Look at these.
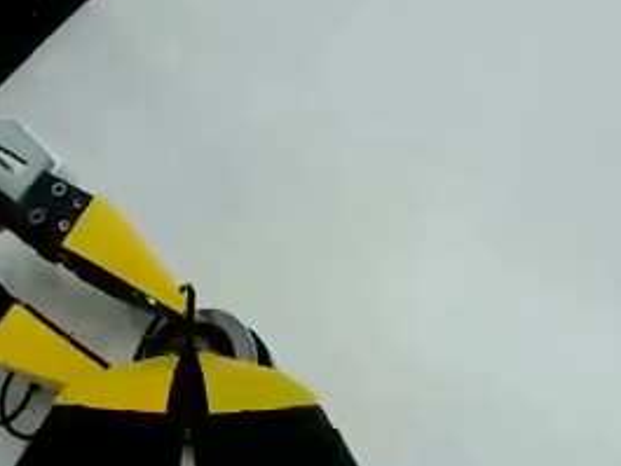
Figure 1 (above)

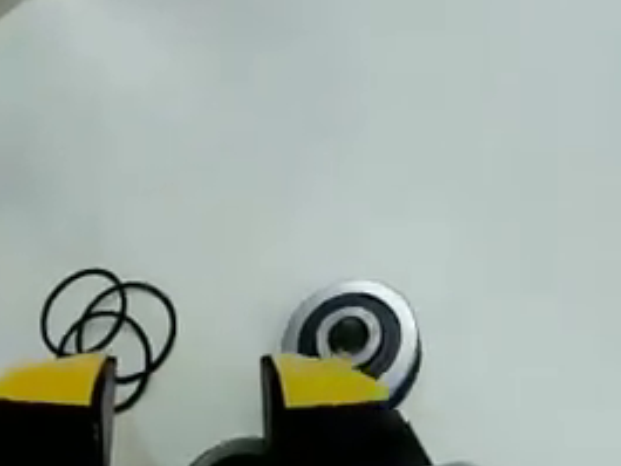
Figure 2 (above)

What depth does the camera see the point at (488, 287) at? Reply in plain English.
Along the camera's viewing axis, the point at (488, 287) is 0.168 m out.
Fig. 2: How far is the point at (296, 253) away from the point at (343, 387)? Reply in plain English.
The distance separating the point at (296, 253) and the point at (343, 387) is roughly 0.096 m.
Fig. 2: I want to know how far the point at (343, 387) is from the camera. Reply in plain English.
Judging by eye, the point at (343, 387) is 0.101 m from the camera.
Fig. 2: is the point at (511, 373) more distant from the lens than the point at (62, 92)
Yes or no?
No
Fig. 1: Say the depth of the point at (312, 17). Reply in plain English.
Looking through the camera, the point at (312, 17) is about 0.266 m away.
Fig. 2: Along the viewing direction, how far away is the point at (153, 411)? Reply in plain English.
The point at (153, 411) sits 0.167 m from the camera.
